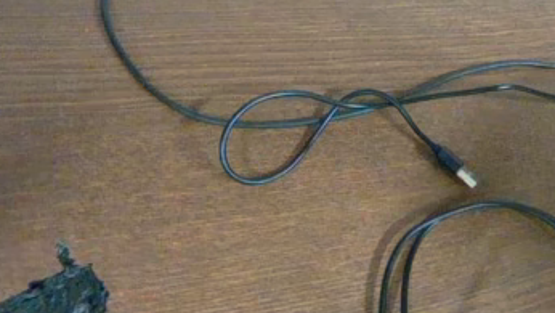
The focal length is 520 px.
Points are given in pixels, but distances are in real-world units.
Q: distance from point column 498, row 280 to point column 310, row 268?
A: approximately 104 millimeters
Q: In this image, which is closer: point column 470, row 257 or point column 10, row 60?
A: point column 470, row 257
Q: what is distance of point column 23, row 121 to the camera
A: approximately 311 millimeters
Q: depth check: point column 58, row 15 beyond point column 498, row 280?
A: yes
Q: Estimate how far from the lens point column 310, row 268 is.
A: approximately 279 millimeters
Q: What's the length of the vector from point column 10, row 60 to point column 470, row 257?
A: approximately 289 millimeters
